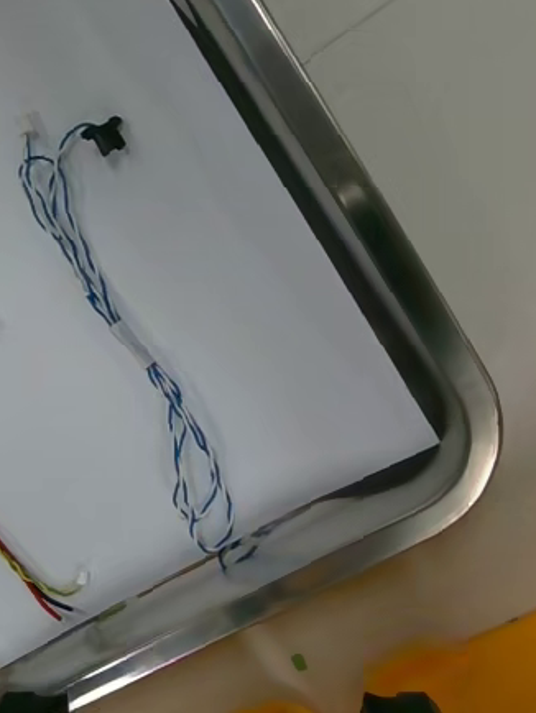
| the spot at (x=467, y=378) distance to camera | 19.7 cm. |
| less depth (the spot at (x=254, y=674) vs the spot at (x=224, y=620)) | The spot at (x=224, y=620). |
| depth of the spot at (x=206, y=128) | 22.1 cm. |
